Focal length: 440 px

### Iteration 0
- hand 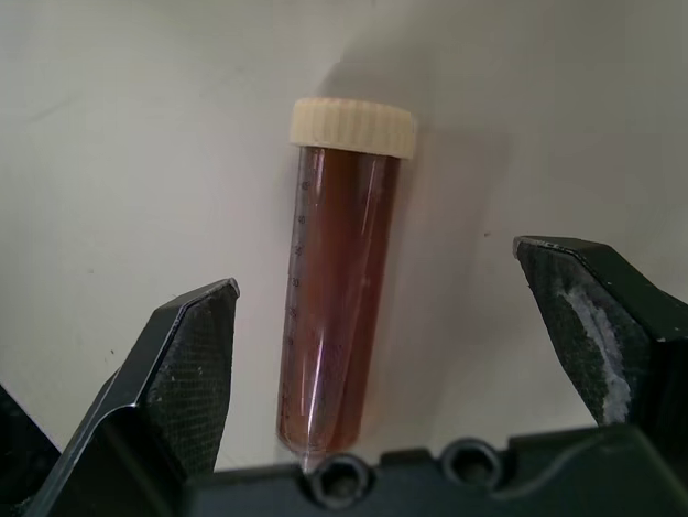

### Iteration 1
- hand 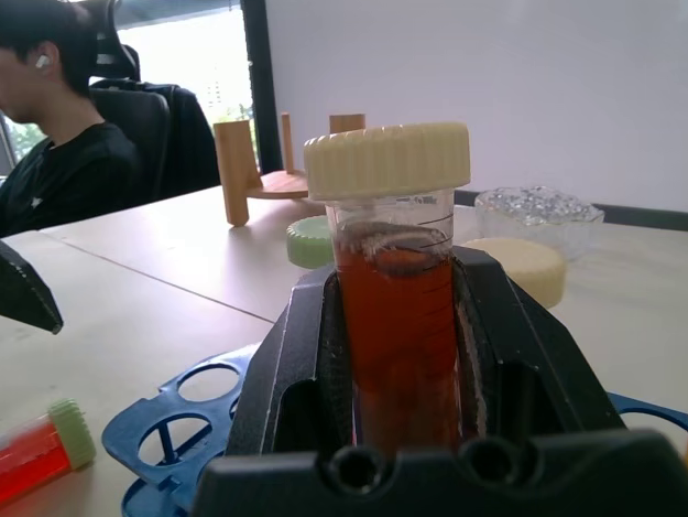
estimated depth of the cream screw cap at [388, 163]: 7.2 cm
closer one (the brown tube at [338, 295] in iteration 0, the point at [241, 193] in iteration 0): the brown tube at [338, 295] in iteration 0
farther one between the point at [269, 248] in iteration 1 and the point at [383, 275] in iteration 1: the point at [269, 248] in iteration 1
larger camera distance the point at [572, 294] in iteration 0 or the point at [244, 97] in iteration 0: the point at [244, 97] in iteration 0
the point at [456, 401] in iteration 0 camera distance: 13.1 cm
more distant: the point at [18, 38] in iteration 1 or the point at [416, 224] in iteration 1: the point at [18, 38] in iteration 1
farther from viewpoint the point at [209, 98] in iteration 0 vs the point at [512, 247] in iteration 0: the point at [209, 98] in iteration 0
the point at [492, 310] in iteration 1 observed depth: 7.0 cm
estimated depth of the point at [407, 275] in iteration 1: 7.9 cm
